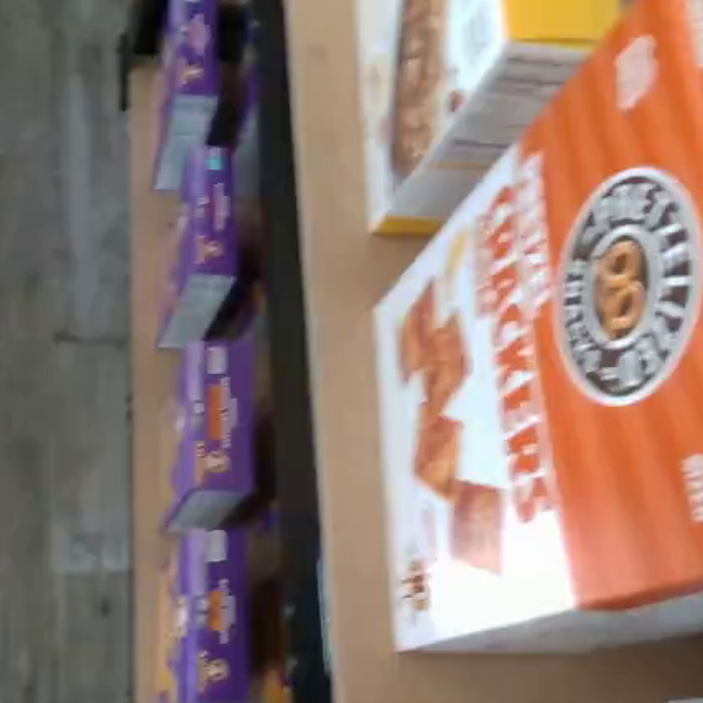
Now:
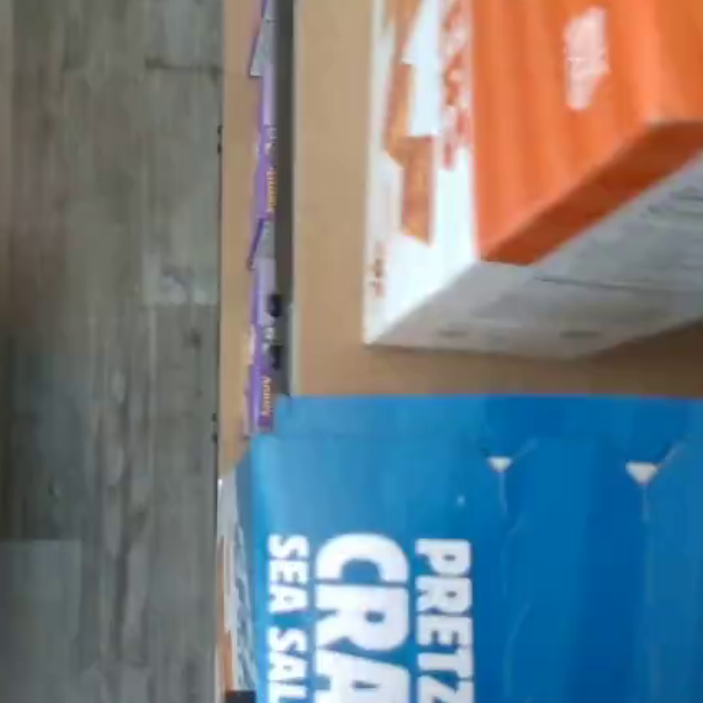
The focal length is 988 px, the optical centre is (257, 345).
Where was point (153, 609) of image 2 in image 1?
out of view
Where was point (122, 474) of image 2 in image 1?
out of view
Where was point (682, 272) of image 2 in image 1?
out of view
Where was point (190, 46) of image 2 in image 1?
[96, 322]
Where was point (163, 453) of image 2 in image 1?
out of view
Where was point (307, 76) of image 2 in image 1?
[326, 408]
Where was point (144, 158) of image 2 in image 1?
[52, 428]
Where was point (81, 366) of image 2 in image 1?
out of view
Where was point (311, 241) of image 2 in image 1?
[344, 555]
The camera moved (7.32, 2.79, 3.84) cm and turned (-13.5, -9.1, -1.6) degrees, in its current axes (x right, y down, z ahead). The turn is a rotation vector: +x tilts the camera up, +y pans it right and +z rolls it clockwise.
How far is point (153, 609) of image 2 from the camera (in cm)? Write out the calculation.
Same point in image 1: out of view, so can't triangulate
Depth: about 100.6 cm
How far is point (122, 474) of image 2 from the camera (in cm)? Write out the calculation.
Same point in image 1: out of view, so can't triangulate
Depth: about 102.3 cm
